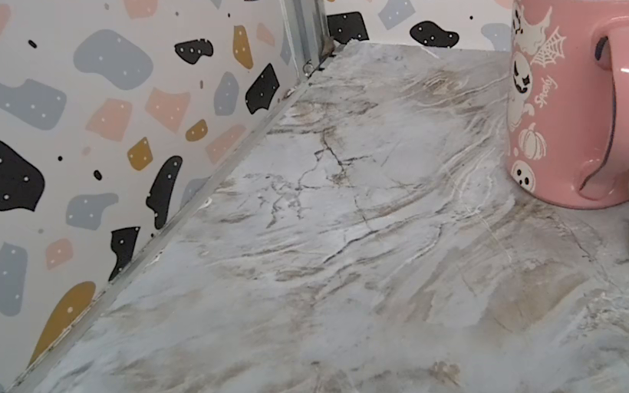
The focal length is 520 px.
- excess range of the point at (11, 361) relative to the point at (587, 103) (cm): 9.9
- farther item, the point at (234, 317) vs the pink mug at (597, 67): point at (234, 317)
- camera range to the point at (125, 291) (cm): 30.5
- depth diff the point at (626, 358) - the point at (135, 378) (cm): -4.6
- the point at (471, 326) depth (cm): 24.2
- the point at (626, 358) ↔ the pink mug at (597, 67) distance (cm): 12.1
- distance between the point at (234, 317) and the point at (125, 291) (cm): 7.2
